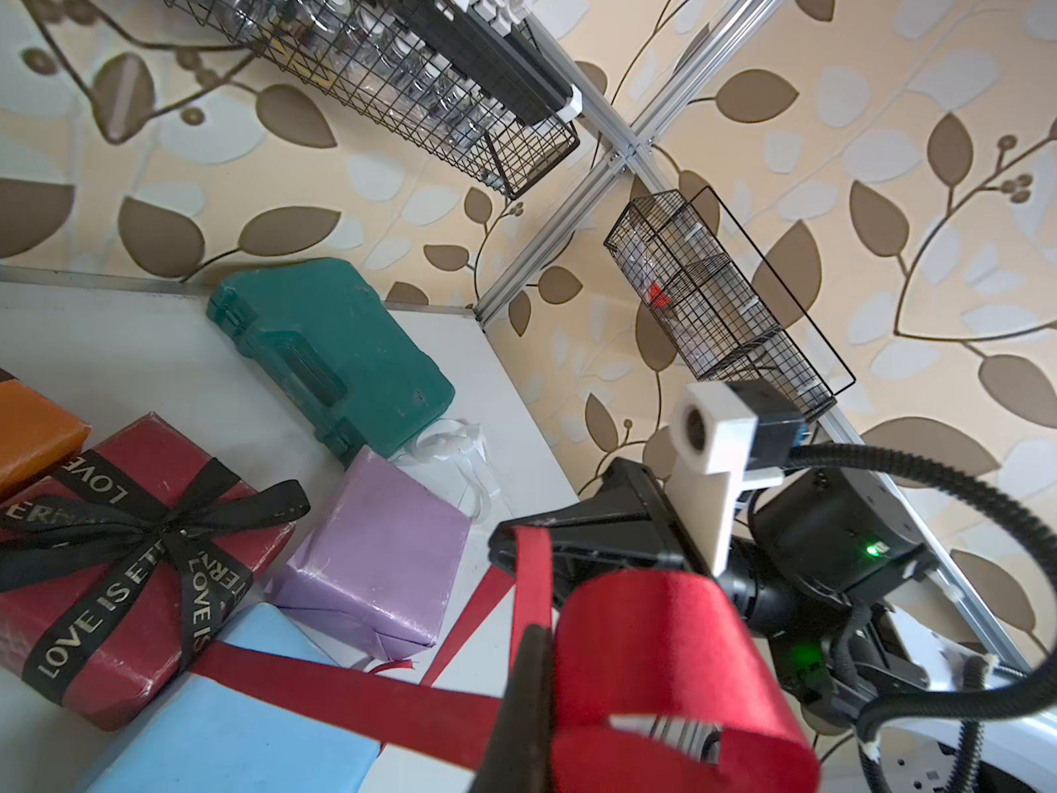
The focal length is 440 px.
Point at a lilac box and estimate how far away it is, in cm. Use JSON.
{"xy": [364, 582], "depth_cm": 37.3}
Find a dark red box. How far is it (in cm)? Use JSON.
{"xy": [148, 634], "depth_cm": 26.6}
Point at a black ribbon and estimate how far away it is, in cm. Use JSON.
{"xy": [117, 527], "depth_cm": 27.4}
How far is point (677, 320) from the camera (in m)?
0.676
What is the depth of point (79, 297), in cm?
40.9
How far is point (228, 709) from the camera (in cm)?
27.1
